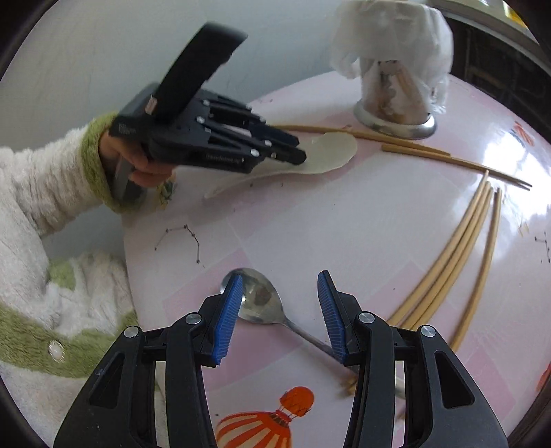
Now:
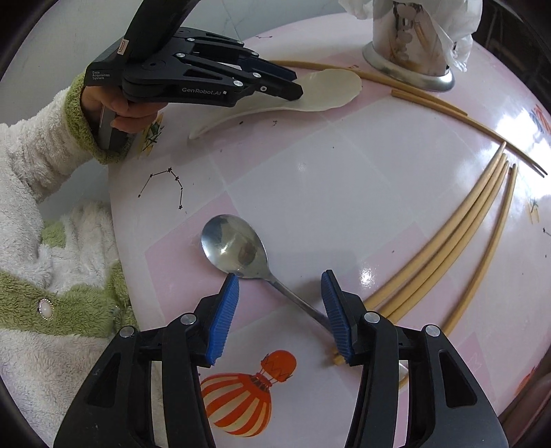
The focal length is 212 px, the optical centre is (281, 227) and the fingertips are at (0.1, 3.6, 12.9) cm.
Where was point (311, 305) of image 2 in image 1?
[324, 342]
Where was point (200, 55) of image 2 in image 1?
[216, 119]
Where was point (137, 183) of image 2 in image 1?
[153, 237]
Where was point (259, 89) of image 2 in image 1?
[270, 155]
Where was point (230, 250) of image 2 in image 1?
[249, 299]
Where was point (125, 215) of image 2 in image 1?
[141, 266]
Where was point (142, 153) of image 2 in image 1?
[157, 208]
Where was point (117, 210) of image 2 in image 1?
[132, 261]
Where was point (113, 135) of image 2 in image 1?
[128, 187]
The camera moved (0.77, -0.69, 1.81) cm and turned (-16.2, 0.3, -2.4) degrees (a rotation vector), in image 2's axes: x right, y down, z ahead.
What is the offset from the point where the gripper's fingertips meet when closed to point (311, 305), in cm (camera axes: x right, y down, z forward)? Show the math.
Match in image 1: (324, 342)
Lens distortion: too large to triangulate
Depth by eye ≈ 12.3 cm
Right of the camera ≈ 1.8 cm
Down from the camera ≈ 4.8 cm
Offset = (right, down, depth) − fingertips = (1.8, 4.8, 12.3) − (0.1, 3.6, 12.9) = (1.7, 1.2, -0.6) cm
Would closing now pinch that exact spot? yes
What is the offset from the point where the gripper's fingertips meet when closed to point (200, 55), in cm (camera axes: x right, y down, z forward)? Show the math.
Match in image 1: (216, 119)
Lens distortion: too large to triangulate
Depth by eye ≈ 12.9 cm
Right of the camera ≈ -7.0 cm
Down from the camera ≈ -15.0 cm
Offset = (right, down, depth) − fingertips = (-7.0, -15.0, 12.9) − (0.1, 3.6, 12.9) = (-7.1, -18.6, 0.0) cm
Would closing now pinch that exact spot? no
